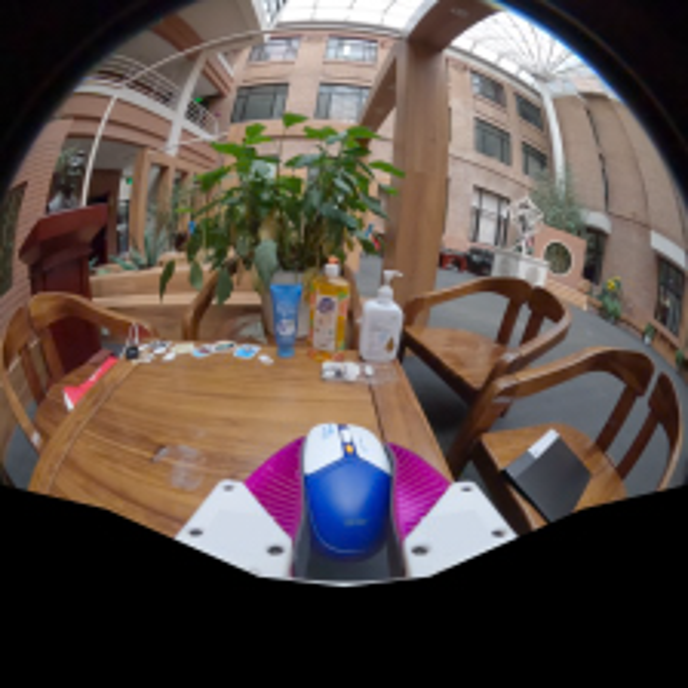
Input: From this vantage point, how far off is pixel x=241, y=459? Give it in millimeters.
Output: 316
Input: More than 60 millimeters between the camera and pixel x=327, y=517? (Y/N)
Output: Y
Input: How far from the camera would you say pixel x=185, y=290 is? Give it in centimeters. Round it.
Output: 185
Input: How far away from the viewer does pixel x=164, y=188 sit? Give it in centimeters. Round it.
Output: 430
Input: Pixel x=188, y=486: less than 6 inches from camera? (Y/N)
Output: N
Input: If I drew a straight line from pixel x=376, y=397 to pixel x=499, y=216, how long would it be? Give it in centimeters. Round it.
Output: 798
